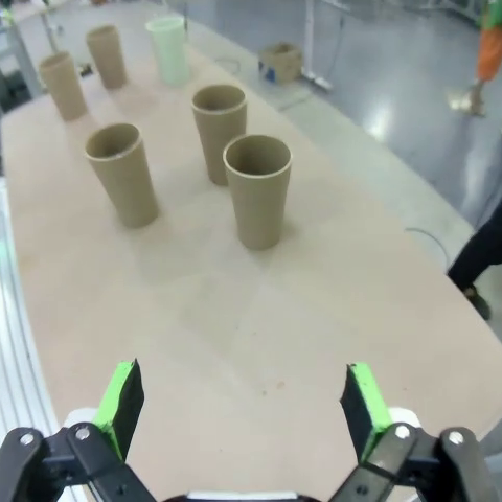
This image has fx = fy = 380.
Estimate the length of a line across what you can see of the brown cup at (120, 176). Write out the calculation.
True span ≈ 7.1 cm
Edge pixels: (101, 182), (148, 170)
Span in the image = √((148 − 101)² + (182 − 170)²) = 49 px
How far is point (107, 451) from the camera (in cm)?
8.4
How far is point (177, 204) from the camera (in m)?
0.636
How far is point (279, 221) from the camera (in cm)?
52.6
